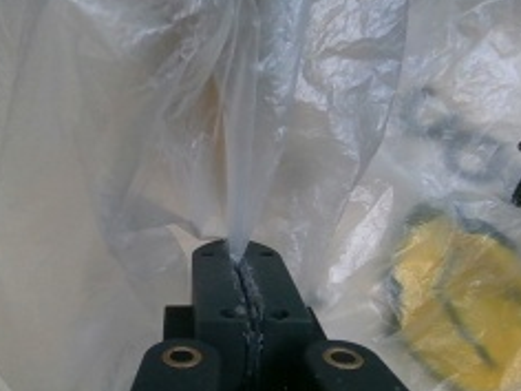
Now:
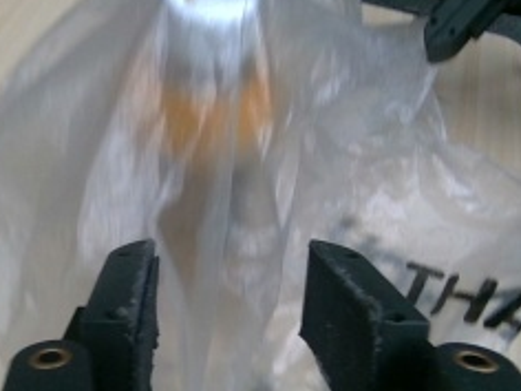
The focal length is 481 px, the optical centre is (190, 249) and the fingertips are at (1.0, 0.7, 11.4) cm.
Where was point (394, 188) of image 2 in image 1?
[506, 39]
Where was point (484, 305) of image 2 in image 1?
out of view
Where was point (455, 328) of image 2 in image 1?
out of view
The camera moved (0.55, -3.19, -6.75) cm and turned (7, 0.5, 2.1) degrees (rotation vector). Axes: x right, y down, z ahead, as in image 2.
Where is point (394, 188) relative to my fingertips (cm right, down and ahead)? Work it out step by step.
Match in image 1: (506, 39)
Lens distortion: small
Without the rotation = (506, 39) rotated by (-7, -0.5, -2.1) degrees = (480, 96)
Shift in y = 96 - 188 = -92 px
Pixels from centre = 96 - 249 = -153 px
Depth = (focal length * move down - pixels from centre * move ahead) / shift = (481 * (-3.19) - (-153) * (-6.75)) / (-92) = (-1534.39 - 1032.75) / (-92) = -2567.14 / (-92) = 27.9 cm
Right of the camera = (x - centre x) * depth / focal length = (394 - 190) * 27.9 / 481 = 11.8 cm
Down from the camera = (y - centre y) * depth / focal length = (188 - 249) * 27.9 / 481 = -3.5 cm
Offset = (right, down, depth) - fingertips = (11.8, -3.5, 27.9) - (1.0, 0.7, 11.4) = (10.8, -4.2, 16.5) cm
Would the fingertips close on that exact spot? no
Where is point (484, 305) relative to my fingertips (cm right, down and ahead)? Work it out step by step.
Match in image 1: out of view, so can't triangulate
Estimated depth ~ 23.1 cm
Right of the camera ~ 14.3 cm
Down from the camera ~ 2.7 cm
Offset = (right, down, depth) - fingertips = (14.3, 2.7, 23.1) - (1.0, 0.7, 11.4) = (13.3, 2.0, 11.7) cm
Would the fingertips close on that exact spot? no
